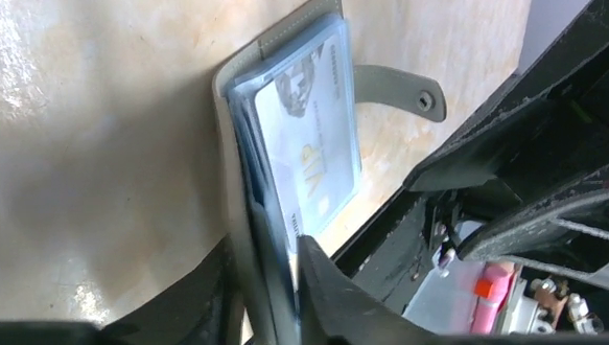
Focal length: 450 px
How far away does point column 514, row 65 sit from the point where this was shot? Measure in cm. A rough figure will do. 64 cm
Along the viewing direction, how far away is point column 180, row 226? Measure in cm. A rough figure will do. 16 cm
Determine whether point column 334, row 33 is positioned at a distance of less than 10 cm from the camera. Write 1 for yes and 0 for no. 0
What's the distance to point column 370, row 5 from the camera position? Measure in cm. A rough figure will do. 24 cm
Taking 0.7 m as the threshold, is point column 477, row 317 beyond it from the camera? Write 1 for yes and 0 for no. 1
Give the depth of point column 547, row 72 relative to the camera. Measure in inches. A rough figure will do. 8 in
